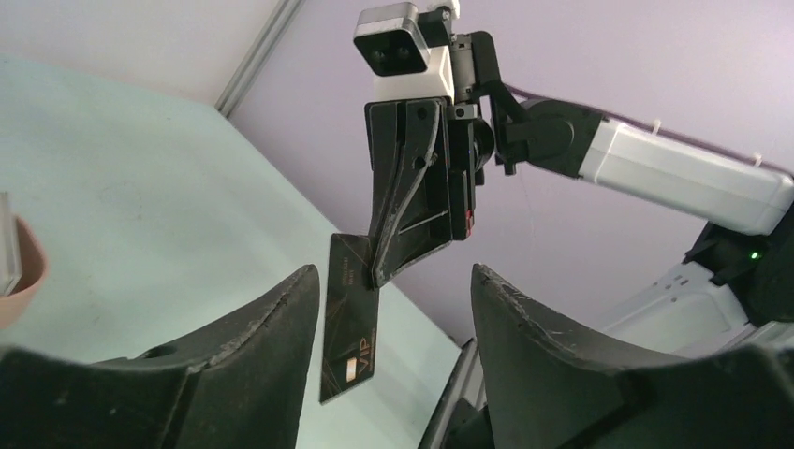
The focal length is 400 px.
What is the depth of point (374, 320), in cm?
23.6
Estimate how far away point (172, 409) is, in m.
0.053
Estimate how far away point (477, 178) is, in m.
0.343
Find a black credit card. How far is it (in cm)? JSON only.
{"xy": [351, 298], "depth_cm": 21.6}
